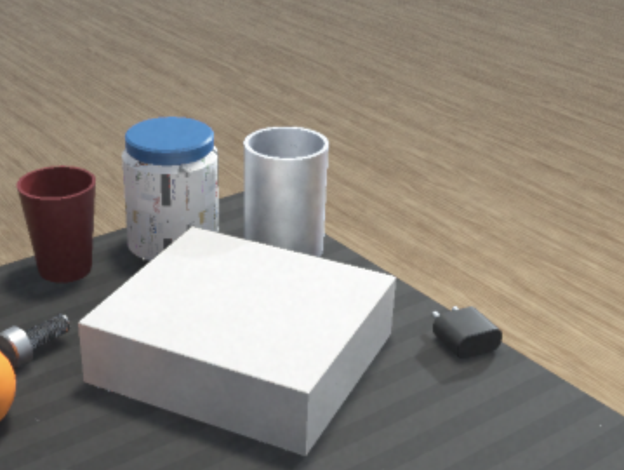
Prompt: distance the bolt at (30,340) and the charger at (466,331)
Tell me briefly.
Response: Estimated: 13.2 inches.

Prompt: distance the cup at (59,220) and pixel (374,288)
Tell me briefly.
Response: Estimated: 10.6 inches.

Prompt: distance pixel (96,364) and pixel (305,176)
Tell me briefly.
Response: Estimated: 9.9 inches.

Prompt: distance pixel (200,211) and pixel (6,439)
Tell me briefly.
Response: Estimated: 11.1 inches.

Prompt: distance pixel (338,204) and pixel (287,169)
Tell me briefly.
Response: Estimated: 79.5 inches.

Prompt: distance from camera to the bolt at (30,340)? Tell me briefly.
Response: Somewhere near 29.6 inches.

